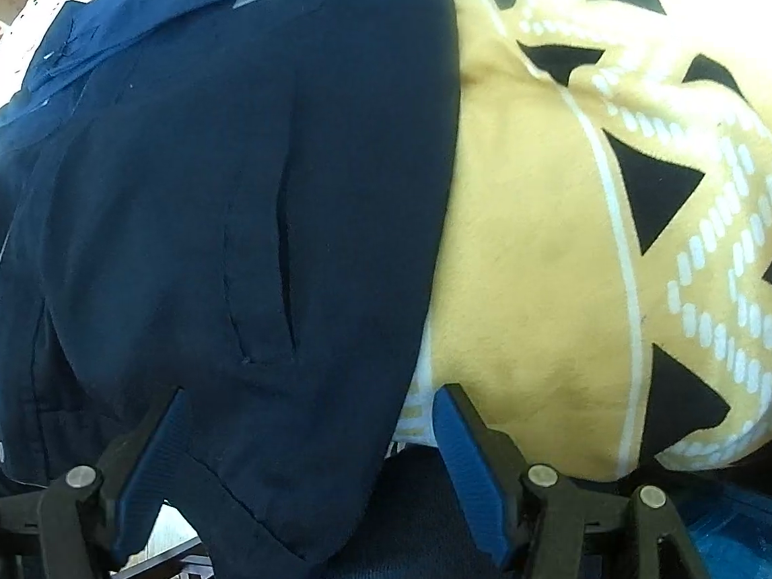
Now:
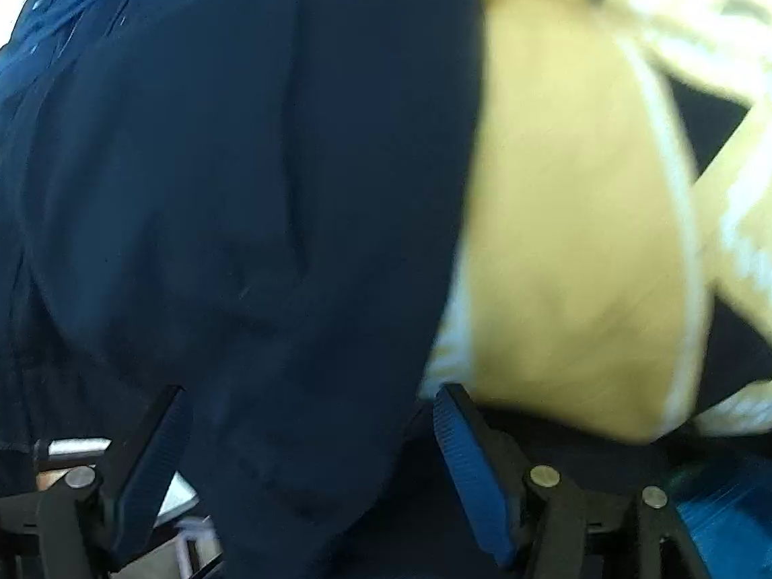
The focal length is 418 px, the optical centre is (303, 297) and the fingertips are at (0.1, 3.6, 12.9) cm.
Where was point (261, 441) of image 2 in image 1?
[260, 485]
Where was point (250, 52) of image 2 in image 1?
[249, 136]
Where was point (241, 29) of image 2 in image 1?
[241, 112]
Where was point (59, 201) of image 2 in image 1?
[79, 264]
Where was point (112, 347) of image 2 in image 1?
[129, 400]
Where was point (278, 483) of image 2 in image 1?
[271, 520]
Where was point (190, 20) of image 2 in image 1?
[194, 97]
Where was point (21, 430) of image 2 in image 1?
[38, 470]
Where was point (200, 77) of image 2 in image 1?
[204, 156]
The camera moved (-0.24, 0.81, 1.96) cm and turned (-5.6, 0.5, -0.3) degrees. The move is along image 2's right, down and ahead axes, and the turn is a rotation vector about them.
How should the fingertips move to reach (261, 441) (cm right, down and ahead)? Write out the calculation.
Match in image 1: (260, 485)
Lens distortion: small
Without the rotation = (260, 485) rotated by (5.6, -0.5, 0.3) degrees = (257, 438)
Disparity in x = 257 - 261 = -4 px, too small to triangulate
Depth by eye: about 13.6 cm
Right of the camera: about -1.4 cm
Down from the camera: about 4.9 cm
From the fingertips = (right, down, depth) - fingertips = (-1.4, 4.9, 13.6) - (0.1, 3.6, 12.9) = (-1.5, 1.3, 0.7) cm
If I closed now, would that point be between the fingertips? maybe
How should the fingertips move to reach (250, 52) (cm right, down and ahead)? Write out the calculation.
Match in image 1: (249, 136)
Lens distortion: too large to triangulate
Depth by eye: about 13.6 cm
Right of the camera: about -2.0 cm
Down from the camera: about -9.1 cm
From the fingertips = (right, down, depth) - fingertips = (-2.0, -9.1, 13.6) - (0.1, 3.6, 12.9) = (-2.1, -12.7, 0.7) cm
If I closed now, would that point be between the fingertips? no
